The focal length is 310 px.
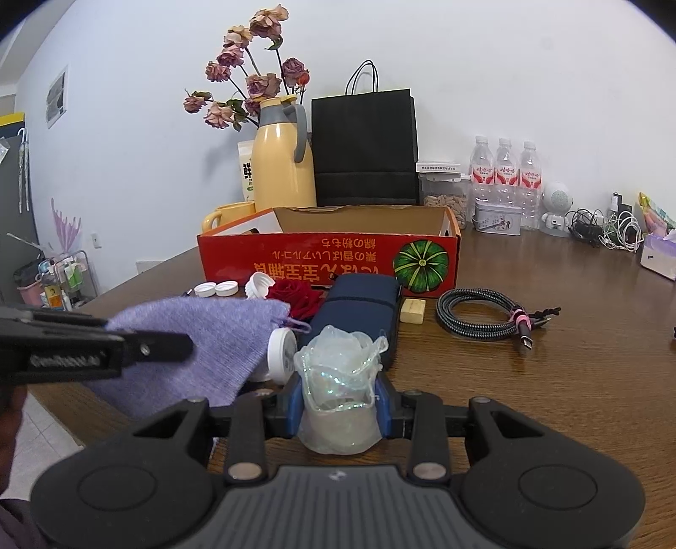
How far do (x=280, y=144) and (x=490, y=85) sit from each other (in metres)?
0.555

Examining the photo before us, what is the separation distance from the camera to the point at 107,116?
96.9 centimetres

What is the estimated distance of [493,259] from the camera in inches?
18.25

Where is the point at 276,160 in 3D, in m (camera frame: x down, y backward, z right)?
(-0.301, -0.600, -0.130)

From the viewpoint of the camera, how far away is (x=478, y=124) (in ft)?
2.114

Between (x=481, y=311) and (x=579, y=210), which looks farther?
(x=579, y=210)

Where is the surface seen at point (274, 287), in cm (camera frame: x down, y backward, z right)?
(-1.6, -29.9, -6.2)

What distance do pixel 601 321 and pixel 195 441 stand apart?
38.3cm

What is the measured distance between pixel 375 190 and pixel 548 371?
0.598 m

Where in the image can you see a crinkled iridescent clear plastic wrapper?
(338, 380)

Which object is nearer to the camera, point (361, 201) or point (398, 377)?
point (398, 377)

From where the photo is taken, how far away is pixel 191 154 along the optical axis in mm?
942

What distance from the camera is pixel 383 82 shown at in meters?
0.671

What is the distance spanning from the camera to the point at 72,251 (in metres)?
1.440

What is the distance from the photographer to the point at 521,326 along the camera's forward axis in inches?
9.30

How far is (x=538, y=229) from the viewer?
67.6cm

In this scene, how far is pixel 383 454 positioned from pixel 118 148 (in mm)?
1554

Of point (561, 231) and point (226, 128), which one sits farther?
point (226, 128)
